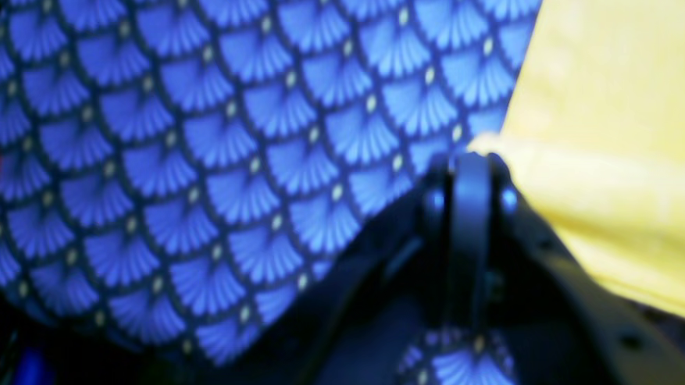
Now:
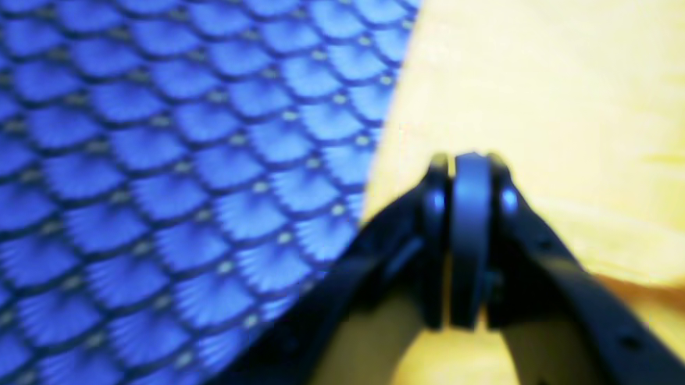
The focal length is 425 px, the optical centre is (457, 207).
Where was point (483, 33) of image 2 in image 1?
out of view
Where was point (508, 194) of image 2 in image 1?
on the gripper
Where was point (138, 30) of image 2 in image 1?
out of view
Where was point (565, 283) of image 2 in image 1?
on the gripper
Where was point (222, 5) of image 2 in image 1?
out of view
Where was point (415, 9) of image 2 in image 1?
out of view
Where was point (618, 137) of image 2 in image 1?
out of view
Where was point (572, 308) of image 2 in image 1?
on the gripper
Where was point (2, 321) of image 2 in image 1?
out of view
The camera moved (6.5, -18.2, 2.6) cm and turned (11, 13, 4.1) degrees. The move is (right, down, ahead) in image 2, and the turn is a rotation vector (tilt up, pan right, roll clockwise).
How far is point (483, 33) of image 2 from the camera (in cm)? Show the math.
In image 1: out of view, so can't triangulate
Depth by eye ≈ 26.1 cm
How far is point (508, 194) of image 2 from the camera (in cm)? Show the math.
In image 1: it moves with the camera, so can't triangulate
Depth by eye ≈ 10.0 cm
